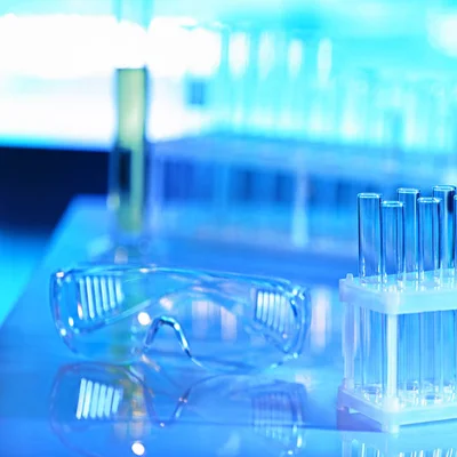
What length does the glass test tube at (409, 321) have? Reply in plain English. The actual length of the glass test tube at (409, 321) is close to 125 millimeters.
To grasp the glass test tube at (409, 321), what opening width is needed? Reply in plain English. To fit around the glass test tube at (409, 321), the fingers should spread 12 millimeters.
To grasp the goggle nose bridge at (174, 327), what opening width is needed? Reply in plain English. Width-wise, the goggle nose bridge at (174, 327) comes in at 29 millimeters.
